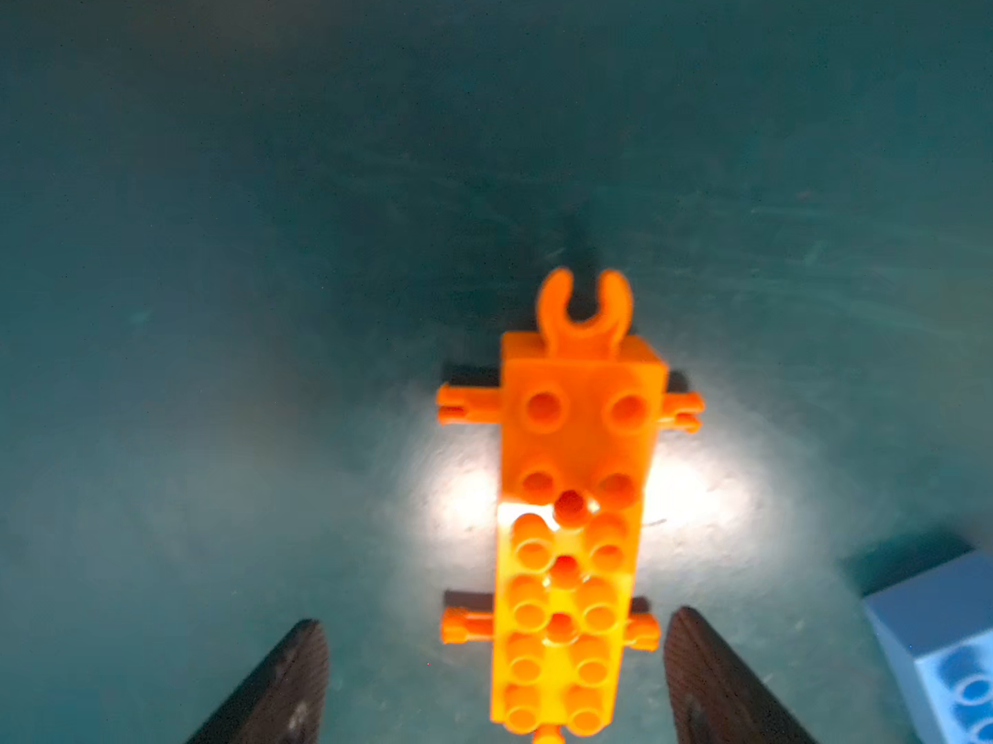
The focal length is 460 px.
To shift a zoomed-in viewing window from the blue brick at pixel (981, 662) over to the orange brick at pixel (573, 489), would the window move right or left? Format: JSON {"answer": "left"}
Hit the blue brick at pixel (981, 662) sideways toward the nearest side edge of the frame. Which way is that, left or right? Format: JSON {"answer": "right"}
After turning the picture upside down, would the blue brick at pixel (981, 662) end up nearer the top edge than the orange brick at pixel (573, 489)? Format: JSON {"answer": "yes"}
